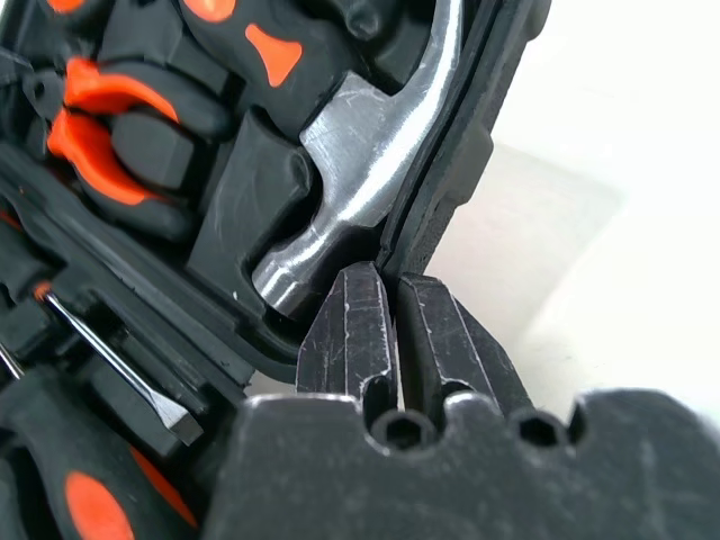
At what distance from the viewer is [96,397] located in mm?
127

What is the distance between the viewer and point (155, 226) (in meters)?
0.120

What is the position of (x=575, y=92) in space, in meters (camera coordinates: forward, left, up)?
(0.184, -0.091, 0.073)

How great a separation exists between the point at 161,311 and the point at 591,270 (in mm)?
130

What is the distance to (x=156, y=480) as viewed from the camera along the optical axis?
5.38 inches

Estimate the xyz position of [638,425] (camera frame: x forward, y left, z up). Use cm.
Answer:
(3.7, -2.4, -1.3)

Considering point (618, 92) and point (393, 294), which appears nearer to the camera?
point (393, 294)

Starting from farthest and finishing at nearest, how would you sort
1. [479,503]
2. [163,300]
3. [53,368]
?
[53,368] → [163,300] → [479,503]

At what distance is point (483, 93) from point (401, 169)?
0.020m

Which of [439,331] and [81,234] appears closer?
[439,331]

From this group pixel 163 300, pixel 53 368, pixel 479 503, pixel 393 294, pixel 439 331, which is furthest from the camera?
pixel 53 368

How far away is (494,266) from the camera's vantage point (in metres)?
0.151

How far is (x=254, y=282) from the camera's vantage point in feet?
0.344

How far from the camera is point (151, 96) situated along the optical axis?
0.111 m

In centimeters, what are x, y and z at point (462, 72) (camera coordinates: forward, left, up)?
(8.2, -2.0, 3.6)

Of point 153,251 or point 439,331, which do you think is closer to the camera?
point 439,331

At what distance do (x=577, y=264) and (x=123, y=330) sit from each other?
0.139m

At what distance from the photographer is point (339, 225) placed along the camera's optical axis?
94mm

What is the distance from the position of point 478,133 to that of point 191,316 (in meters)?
0.080

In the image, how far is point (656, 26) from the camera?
194 millimetres

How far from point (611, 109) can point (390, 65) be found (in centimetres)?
12.9

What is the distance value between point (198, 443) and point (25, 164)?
0.410ft

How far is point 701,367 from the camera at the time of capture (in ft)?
0.402
